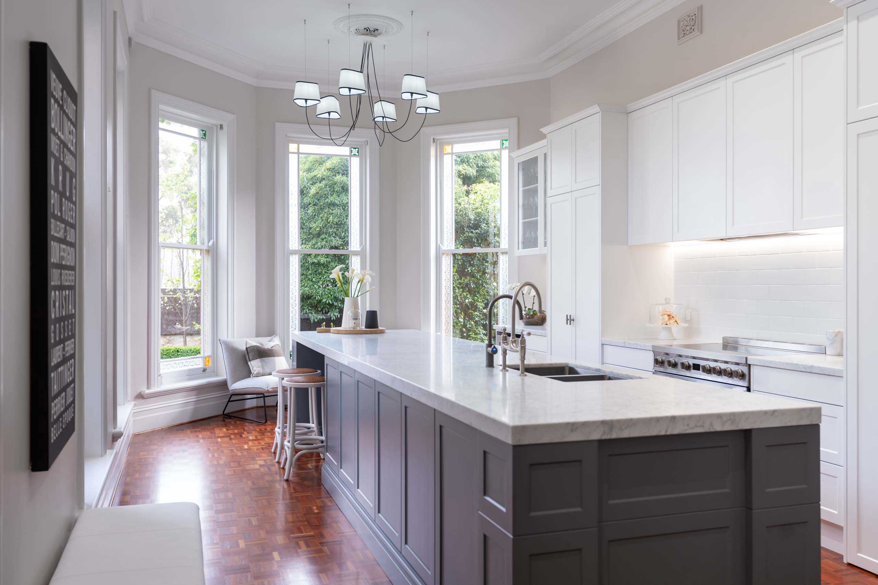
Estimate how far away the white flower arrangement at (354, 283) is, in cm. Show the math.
Edges: (330, 275), (372, 275)
Real span ~ 35.9 cm
Apparent span = 372 - 330 = 42 px
Focal length ~ 640 px
Distance = focal length * real span / apparent span = 640 * 35.9 / 42 = 547.0 cm
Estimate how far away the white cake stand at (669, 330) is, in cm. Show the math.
Edges: (647, 332), (688, 331)
Real span ~ 30.2 cm
Apparent span = sqrt((688 - 647)**2 + (332 - 331)**2) = 41 px
Distance = focal length * real span / apparent span = 640 * 30.2 / 41 = 471.4 cm
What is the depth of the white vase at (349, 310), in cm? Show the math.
Edges: (351, 297), (349, 328)
Real span ~ 26.0 cm
Apparent span = sqrt((351 - 349)**2 + (328 - 297)**2) = 31 px
Distance = focal length * real span / apparent span = 640 * 26.0 / 31 = 536.8 cm
